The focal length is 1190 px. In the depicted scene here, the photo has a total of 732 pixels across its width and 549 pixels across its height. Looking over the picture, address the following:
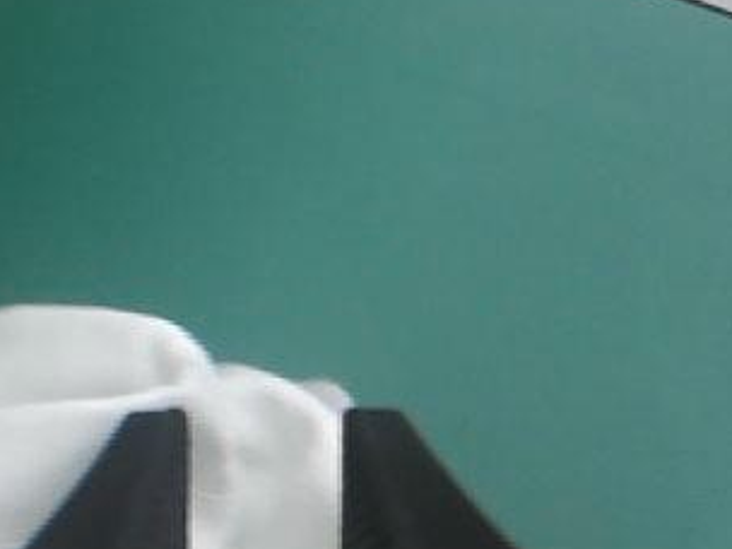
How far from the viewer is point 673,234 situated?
0.321m

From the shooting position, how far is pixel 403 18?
0.337 meters

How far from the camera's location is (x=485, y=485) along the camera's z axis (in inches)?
11.23

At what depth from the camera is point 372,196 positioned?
312 mm

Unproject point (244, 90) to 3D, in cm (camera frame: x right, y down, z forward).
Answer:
(-3.3, -5.0, 31.9)

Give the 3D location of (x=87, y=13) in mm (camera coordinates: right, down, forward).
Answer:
(-77, -73, 322)

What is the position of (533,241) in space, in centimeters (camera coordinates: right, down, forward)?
(4.3, -0.9, 31.4)

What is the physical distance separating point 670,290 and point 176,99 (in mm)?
137

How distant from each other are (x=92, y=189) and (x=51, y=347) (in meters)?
0.049

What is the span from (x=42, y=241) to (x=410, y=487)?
210 mm

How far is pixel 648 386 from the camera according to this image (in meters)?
0.302

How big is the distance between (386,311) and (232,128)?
64 millimetres

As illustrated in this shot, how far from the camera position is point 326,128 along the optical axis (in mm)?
318

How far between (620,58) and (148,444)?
0.860 feet

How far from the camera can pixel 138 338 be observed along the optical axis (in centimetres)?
27.6

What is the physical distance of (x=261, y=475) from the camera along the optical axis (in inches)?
9.43

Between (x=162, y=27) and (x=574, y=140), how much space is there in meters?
0.117

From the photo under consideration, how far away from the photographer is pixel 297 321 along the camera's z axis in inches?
11.59
